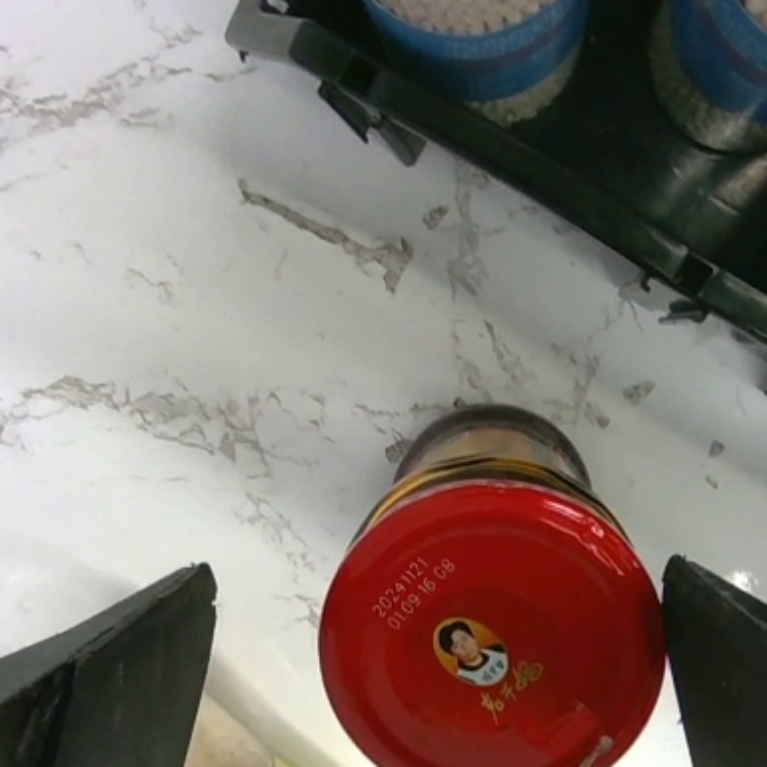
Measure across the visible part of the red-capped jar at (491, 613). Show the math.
Actual span ≈ 6.1 cm
Edge pixels: (334, 705), (624, 536)
Span in the image = √((624 − 334)² + (705 − 536)²) = 336 px
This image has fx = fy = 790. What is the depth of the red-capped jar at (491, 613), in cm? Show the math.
Distance = focal length × actual span ÷ span in the image = 790 × 6.1 ÷ 336 = 14.3 cm
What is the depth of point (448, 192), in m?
0.258
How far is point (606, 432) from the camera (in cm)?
27.2
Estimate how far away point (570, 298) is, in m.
0.263
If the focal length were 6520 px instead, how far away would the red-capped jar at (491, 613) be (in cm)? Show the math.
Distance = focal length × actual span ÷ span in the image = 6520 × 6.1 ÷ 336 = 118.4 cm
